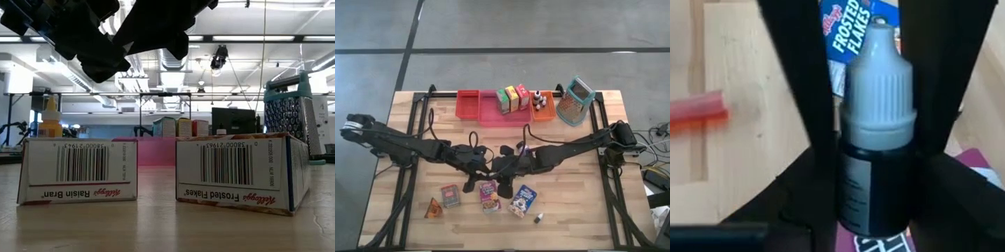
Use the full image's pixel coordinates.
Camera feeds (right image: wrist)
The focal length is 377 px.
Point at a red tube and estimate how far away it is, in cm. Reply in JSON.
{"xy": [676, 114], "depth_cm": 24.1}
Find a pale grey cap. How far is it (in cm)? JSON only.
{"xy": [878, 95], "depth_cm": 7.8}
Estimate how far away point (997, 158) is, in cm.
27.7
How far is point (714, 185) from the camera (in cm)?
23.1
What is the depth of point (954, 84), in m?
0.080
